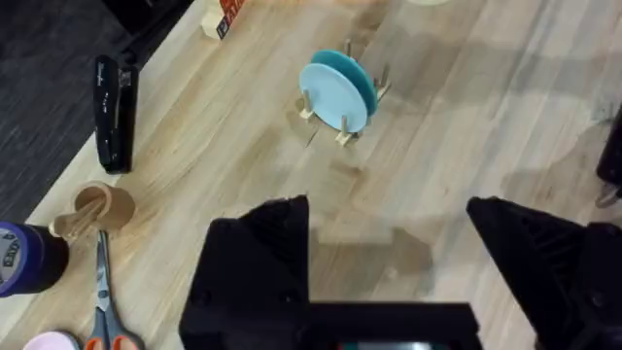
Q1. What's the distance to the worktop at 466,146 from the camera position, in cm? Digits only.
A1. 52.1

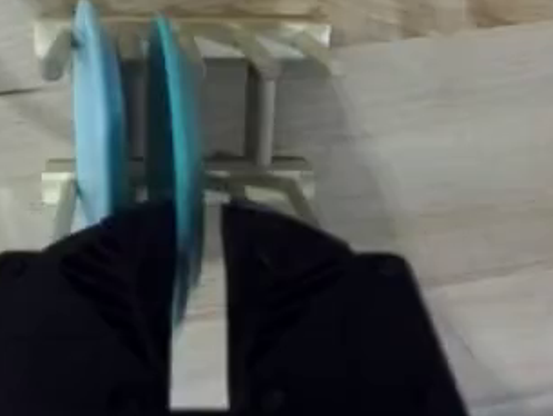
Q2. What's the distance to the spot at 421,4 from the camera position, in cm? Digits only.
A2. 30.5

